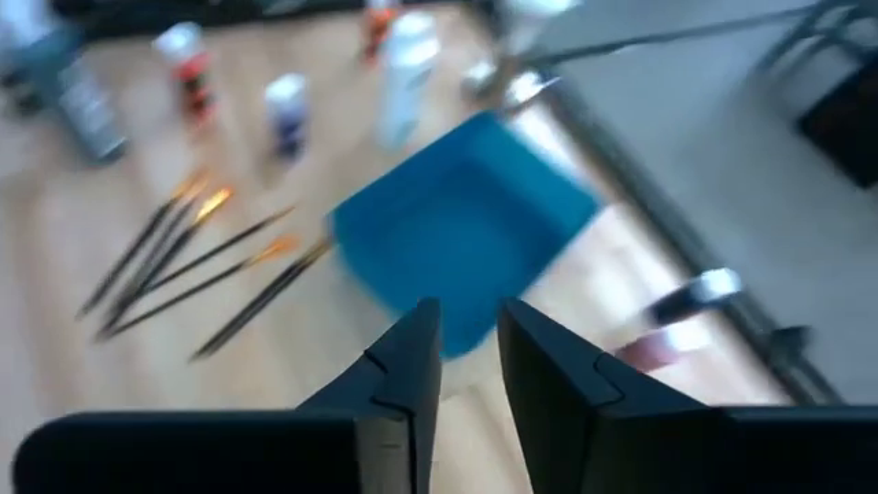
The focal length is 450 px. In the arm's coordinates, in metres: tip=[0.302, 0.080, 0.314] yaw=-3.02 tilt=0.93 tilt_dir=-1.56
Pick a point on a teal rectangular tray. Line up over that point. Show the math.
Teal rectangular tray: at (460, 235)
Going straight down, the gripper lands at: (392, 463)
Offset right in the image ≈ 0.066 m
Offset up in the image ≈ 0.241 m
Image right, in the arm's axes = (cos(yaw), sin(yaw)) = (cos(-3.02), sin(-3.02)) = (-0.993, -0.121)
Image up, in the arm's axes = (-sin(yaw), cos(yaw)) = (0.121, -0.993)
Move = offset right × image right + offset up × image up = 0.066 × (-0.993, -0.121) + 0.241 × (0.121, -0.993) = (-0.036, -0.247) m
New position = tip + move = (0.302, 0.080) + (-0.036, -0.247) = (0.266, -0.167) m
Length of the move = √((-0.036)² + (-0.247)²) = 0.250 m
Lined up to begin with (within 0.02 m)? 0.250 ≥ 0.02, so no
